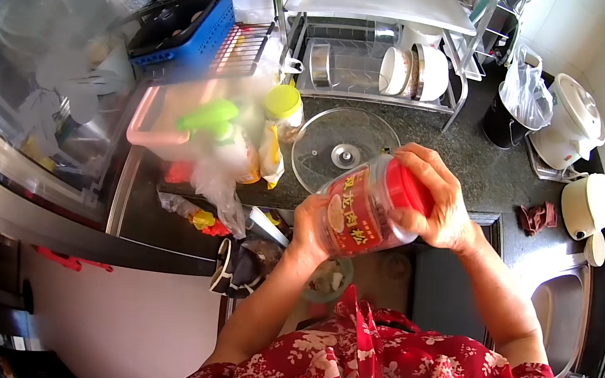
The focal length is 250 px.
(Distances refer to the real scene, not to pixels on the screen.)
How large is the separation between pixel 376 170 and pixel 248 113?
1.012ft

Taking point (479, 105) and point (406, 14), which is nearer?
point (406, 14)

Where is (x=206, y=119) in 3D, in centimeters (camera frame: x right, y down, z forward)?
(-15.3, -10.8, 36.0)

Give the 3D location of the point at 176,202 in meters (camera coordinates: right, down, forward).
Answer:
(-0.383, 0.043, 0.681)

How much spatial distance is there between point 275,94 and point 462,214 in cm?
38.0

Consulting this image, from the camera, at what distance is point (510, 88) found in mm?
387

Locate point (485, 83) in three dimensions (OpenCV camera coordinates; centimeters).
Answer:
(54.9, -32.2, 54.7)

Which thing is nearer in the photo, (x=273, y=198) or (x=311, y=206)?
(x=311, y=206)

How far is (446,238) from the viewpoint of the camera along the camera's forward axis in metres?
0.23

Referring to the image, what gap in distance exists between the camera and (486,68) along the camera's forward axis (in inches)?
21.11

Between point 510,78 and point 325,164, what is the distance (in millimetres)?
499

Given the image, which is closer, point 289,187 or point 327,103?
point 289,187

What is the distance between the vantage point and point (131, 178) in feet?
1.60

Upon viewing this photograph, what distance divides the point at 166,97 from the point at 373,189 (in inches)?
20.06

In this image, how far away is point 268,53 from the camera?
469 millimetres

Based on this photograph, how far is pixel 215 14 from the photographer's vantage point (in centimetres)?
39.2

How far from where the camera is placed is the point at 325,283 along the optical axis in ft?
3.26

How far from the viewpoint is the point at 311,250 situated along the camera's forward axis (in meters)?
0.35

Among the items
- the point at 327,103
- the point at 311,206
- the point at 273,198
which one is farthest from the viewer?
the point at 327,103

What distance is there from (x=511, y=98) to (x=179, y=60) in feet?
2.37

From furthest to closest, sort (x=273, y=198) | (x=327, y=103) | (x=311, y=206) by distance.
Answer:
(x=327, y=103) → (x=273, y=198) → (x=311, y=206)

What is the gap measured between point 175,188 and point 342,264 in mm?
709

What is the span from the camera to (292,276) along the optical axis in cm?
33.0
